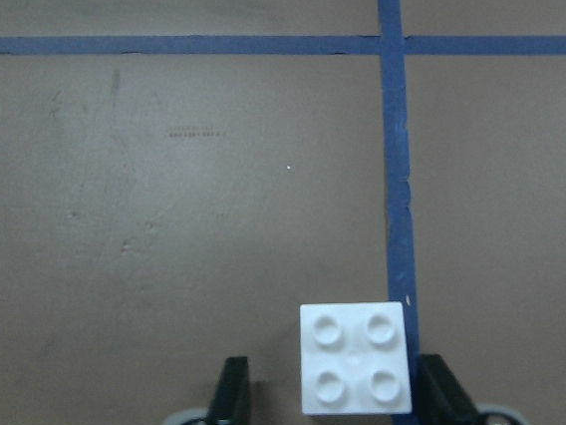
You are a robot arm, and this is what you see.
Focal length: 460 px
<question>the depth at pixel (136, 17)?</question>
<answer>Estimated at 216 mm.</answer>
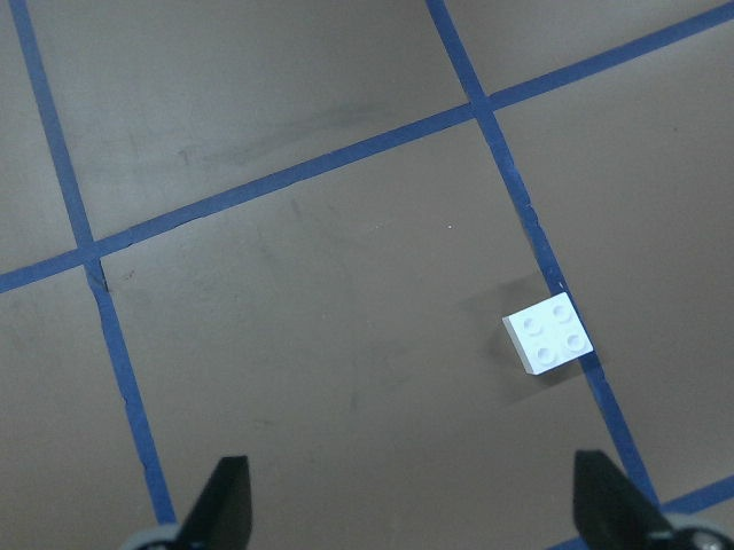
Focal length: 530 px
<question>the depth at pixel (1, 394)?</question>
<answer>Estimated at 295 mm.</answer>
